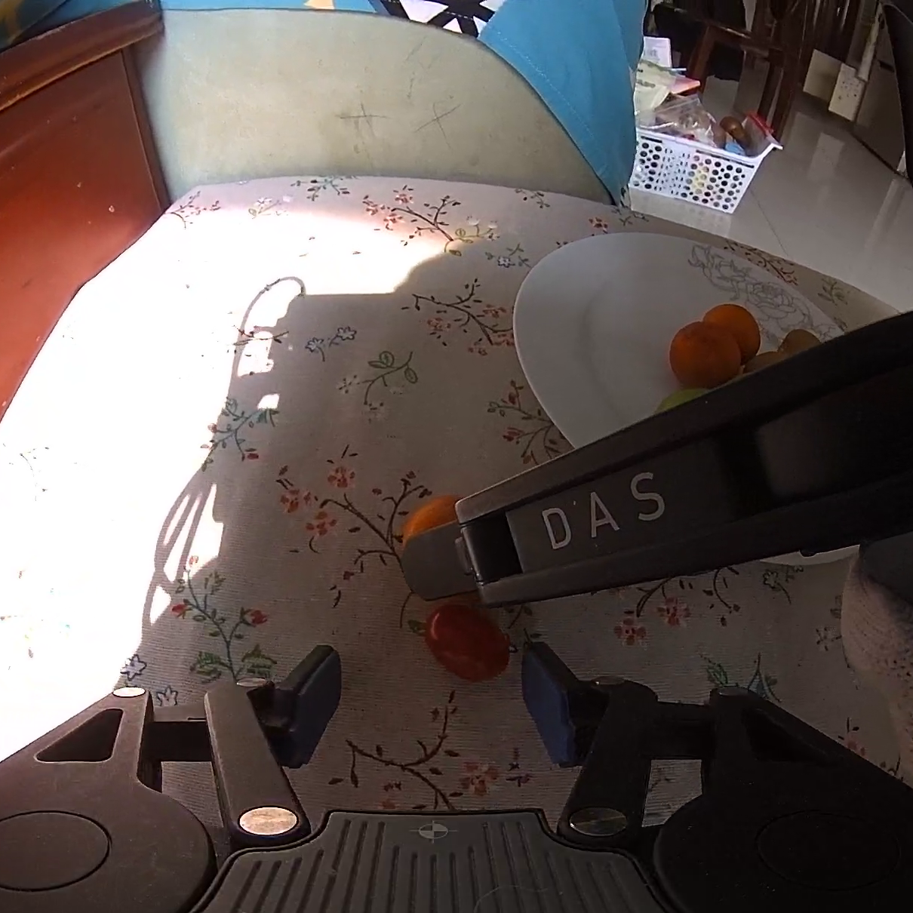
Operator: Seen from the camera, which is farther off, the tomato at (465, 641) or the white plate? Reply in plain English.
Robot: From the camera's viewpoint, the farther of the tomato at (465, 641) and the white plate is the white plate.
Operator: Edge to edge, how wide is the tomato at (465, 641)? Answer in centimetres. Reply in plain English.
Robot: The real-world width of the tomato at (465, 641) is close to 2.7 cm.
Operator: What's the camera's distance to the orange at (733, 318)? Answer in centimetres. Reply in plain English.
Robot: The photo places the orange at (733, 318) at a depth of 22.1 cm.
